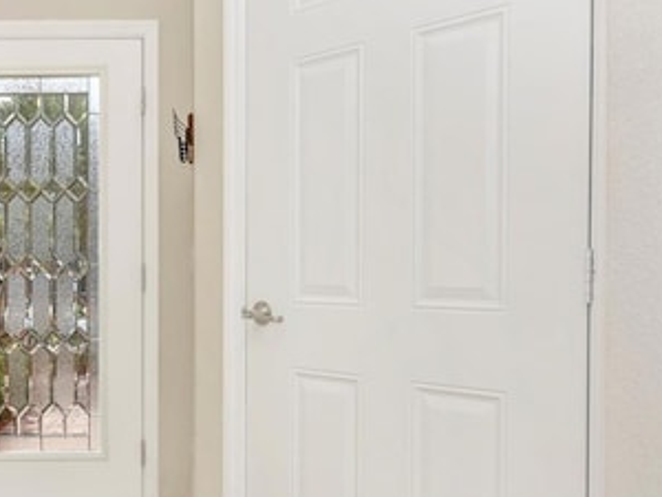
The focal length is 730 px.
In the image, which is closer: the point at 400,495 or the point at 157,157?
the point at 400,495

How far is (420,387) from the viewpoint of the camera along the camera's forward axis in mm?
1629

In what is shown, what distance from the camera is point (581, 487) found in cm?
142

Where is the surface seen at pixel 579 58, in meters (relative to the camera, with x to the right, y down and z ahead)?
(0.46, -0.35, 1.42)

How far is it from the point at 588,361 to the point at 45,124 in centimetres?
224

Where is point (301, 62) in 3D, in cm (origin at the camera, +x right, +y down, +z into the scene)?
(-8, -46, 182)

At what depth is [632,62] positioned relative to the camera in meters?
1.33

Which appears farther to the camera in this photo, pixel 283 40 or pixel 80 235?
pixel 80 235

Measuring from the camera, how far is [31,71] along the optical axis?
2.78 metres

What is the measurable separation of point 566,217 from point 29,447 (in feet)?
7.53

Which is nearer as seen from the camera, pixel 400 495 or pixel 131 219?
pixel 400 495

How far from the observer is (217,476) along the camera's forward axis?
1970 millimetres

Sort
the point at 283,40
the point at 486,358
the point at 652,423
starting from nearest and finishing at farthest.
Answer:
the point at 652,423
the point at 486,358
the point at 283,40

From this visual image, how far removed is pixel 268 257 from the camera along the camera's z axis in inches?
74.0

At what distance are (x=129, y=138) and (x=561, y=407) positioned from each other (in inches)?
78.3

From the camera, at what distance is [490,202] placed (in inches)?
60.6

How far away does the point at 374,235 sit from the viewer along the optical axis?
1.69 meters

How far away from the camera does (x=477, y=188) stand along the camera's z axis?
156cm

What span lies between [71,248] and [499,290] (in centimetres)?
189

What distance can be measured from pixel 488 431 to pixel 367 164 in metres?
0.64

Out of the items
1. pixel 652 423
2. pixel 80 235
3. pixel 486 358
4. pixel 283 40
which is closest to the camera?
pixel 652 423

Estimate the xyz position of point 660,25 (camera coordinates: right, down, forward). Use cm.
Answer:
(54, -37, 128)

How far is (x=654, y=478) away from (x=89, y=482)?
2.21 meters
